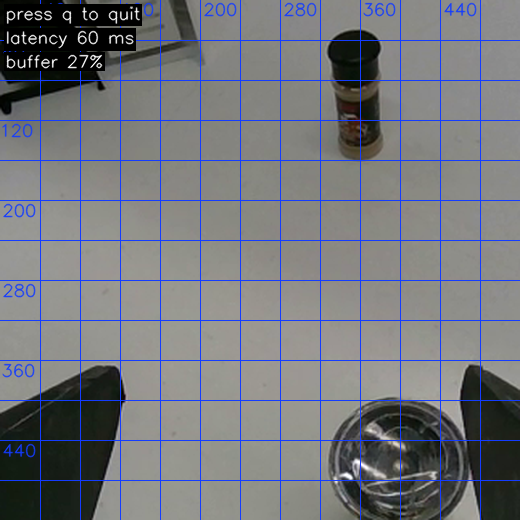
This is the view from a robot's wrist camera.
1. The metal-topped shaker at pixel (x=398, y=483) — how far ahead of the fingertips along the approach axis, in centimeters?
About 3.7 cm.
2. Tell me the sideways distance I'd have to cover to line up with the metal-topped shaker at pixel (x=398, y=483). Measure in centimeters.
4.3 cm to the right.
